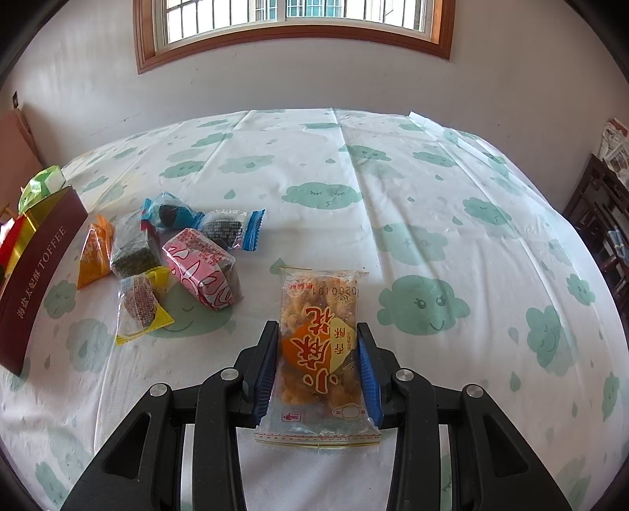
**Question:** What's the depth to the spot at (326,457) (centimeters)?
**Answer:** 8.7

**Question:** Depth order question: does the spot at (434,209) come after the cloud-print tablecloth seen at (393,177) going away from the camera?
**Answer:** Nope

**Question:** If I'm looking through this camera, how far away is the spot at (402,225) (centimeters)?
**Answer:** 19.1

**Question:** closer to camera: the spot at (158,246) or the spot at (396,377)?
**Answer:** spot at (396,377)

